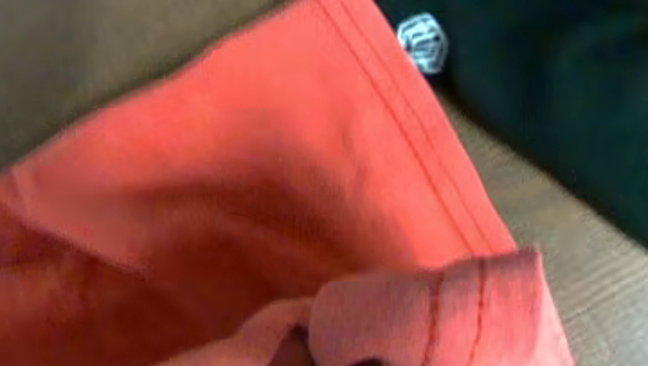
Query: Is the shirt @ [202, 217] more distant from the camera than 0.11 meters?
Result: yep
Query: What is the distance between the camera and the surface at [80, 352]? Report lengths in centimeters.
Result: Roughly 21.3 centimeters from the viewpoint.
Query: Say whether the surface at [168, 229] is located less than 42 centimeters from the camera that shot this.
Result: yep
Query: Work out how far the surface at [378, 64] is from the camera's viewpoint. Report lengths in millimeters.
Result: Looks like 185 millimeters.
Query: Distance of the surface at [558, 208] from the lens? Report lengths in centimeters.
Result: It's 19.5 centimeters away.
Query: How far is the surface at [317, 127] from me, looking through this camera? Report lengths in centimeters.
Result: About 19.0 centimeters.
